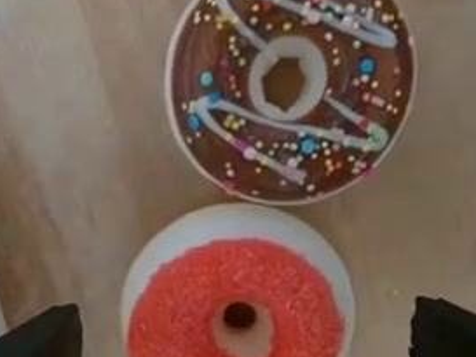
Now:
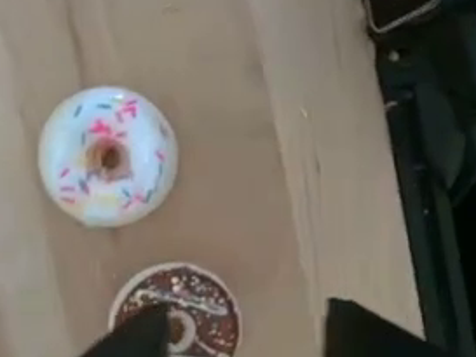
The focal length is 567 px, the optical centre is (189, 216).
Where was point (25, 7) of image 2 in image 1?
out of view
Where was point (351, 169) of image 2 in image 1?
out of view
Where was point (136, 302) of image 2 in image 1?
[219, 6]
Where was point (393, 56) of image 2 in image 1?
out of view
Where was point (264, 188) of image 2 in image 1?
out of view
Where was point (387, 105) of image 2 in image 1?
out of view
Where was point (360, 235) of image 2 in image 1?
out of view
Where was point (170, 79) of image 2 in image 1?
out of view
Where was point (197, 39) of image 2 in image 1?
out of view
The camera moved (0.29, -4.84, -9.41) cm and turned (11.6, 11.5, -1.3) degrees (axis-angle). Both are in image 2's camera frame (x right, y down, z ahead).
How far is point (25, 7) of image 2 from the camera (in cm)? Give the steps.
Match in image 1: out of view, so can't triangulate
Depth by eye ≈ 21.2 cm
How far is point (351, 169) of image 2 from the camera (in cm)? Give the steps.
Match in image 1: out of view, so can't triangulate
Depth by eye ≈ 22.6 cm
